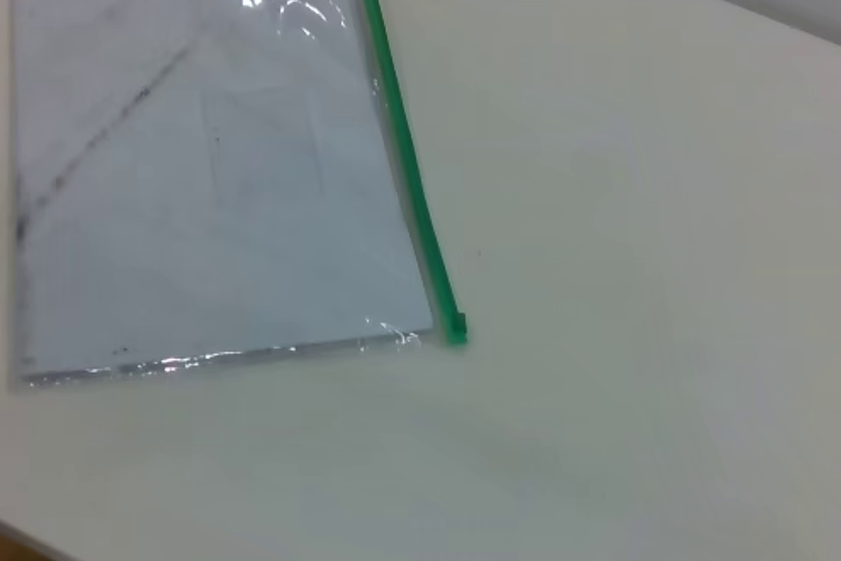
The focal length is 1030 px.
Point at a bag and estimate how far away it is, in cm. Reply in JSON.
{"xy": [208, 198], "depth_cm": 60.2}
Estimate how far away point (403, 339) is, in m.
0.563
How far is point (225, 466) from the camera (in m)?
0.513
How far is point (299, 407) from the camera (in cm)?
53.5
